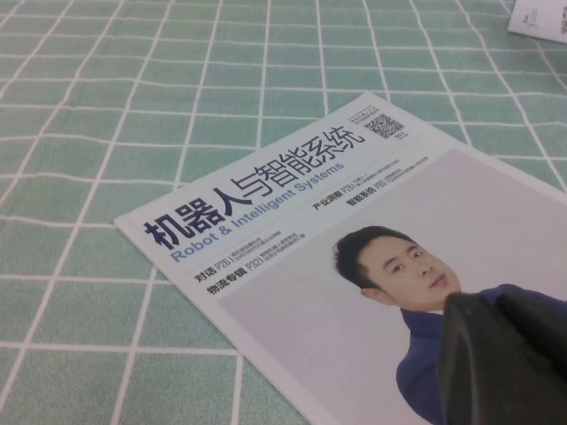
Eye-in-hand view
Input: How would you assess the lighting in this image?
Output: The scene is evenly and adequately lit, without harsh shadows.
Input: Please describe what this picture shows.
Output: A magazine with a man in a dark blue top on its cover lies on a green surface with a grid of pale lines, with a dark object at the lower right edge.
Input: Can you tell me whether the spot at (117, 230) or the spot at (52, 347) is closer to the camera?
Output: The spot at (52, 347).
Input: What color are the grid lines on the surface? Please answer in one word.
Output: White
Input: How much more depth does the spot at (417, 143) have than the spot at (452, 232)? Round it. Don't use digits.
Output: Seven centimetres.
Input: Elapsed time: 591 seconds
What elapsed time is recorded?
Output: 591 seconds
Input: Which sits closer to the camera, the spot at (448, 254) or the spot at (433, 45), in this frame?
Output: The spot at (448, 254).
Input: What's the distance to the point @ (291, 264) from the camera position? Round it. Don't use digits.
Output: Twenty-nine centimetres.
